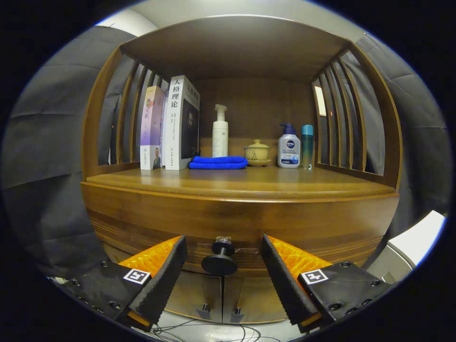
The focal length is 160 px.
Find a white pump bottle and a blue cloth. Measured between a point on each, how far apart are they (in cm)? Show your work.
White pump bottle: pixel (221, 125), depth ≈ 39.2 cm
Blue cloth: pixel (223, 159), depth ≈ 35.0 cm
Offset in the image plane ≈ 11.3 cm
Depth offset = 39.2 - 35.0 = 4.2 cm
Distance = √(offset in the image plane² + depth offset²) = √(11.3² + 4.2²) = 12.1 cm
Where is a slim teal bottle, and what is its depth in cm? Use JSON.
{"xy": [307, 128], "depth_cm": 37.2}
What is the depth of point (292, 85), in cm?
43.5
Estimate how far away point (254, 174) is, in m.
0.285
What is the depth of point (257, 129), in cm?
48.2
